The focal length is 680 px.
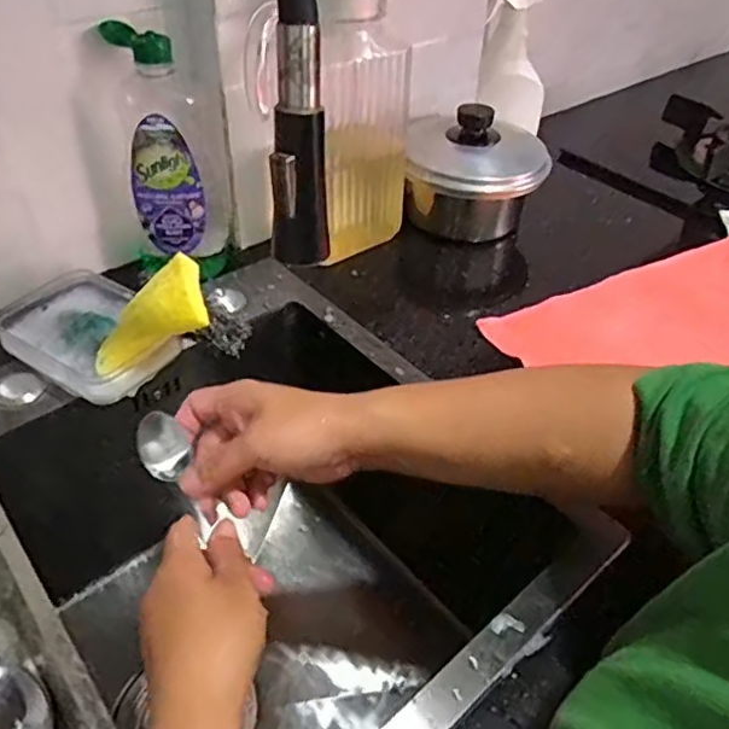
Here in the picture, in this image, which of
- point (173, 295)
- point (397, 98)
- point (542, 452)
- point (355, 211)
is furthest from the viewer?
point (355, 211)

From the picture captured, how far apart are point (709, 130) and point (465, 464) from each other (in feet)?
2.468

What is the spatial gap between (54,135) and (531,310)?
444mm

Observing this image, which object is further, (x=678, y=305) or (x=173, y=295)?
(x=678, y=305)

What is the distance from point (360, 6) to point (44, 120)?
278 millimetres

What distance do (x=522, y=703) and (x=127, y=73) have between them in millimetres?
541

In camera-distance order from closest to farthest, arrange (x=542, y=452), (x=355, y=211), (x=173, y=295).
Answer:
(x=542, y=452)
(x=173, y=295)
(x=355, y=211)

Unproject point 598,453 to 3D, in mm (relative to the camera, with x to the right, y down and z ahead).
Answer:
(137, 51, 400)

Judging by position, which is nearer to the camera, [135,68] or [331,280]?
[135,68]

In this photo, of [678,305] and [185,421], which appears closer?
[185,421]

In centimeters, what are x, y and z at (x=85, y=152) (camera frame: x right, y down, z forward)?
(-24.1, -18.4, 58.7)

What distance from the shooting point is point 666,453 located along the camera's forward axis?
0.358 metres

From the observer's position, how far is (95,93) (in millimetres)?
561

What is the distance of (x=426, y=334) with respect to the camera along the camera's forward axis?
616 mm

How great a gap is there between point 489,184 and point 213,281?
29.1 centimetres

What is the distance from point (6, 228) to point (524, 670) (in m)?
0.517

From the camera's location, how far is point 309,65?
352mm

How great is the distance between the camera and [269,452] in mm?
408

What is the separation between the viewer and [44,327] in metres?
0.584

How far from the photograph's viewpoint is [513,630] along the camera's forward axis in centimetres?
41.6

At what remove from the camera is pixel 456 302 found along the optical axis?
0.777m

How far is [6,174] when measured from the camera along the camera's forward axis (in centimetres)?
56.1

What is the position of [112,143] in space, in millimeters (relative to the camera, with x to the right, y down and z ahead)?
(-218, -193, 589)
